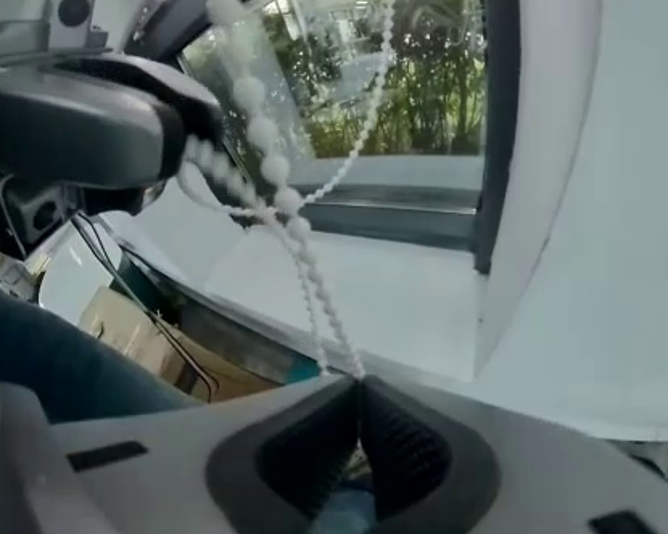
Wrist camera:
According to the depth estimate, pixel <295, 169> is 83.7 cm from the camera.
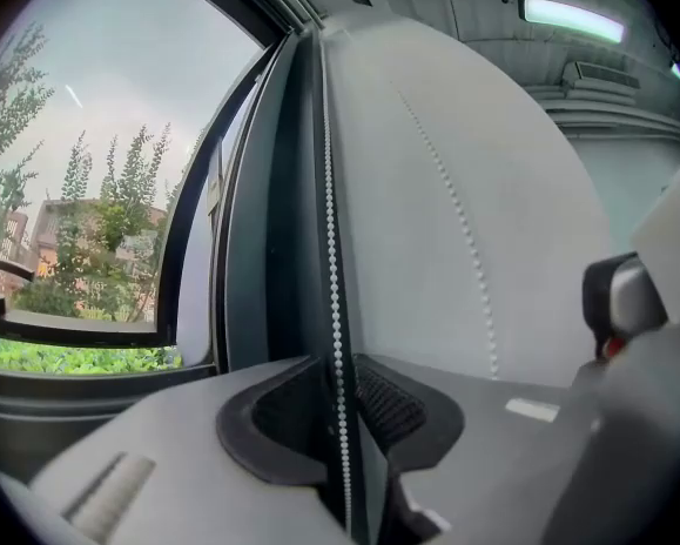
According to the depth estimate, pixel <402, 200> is 13.8 cm from the camera.
